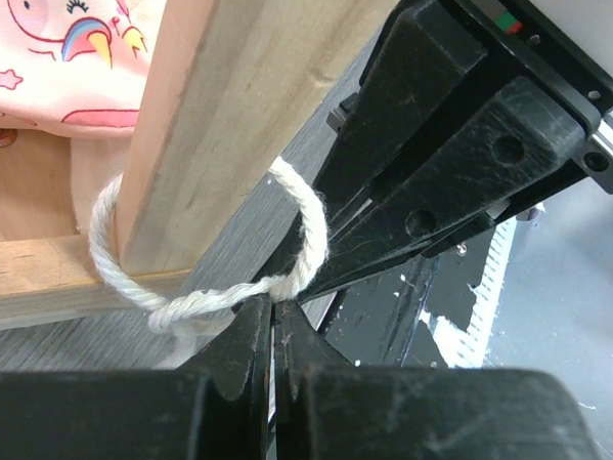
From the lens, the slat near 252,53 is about 0.058 meters away.
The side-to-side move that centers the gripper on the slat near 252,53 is 0.001 meters to the left.
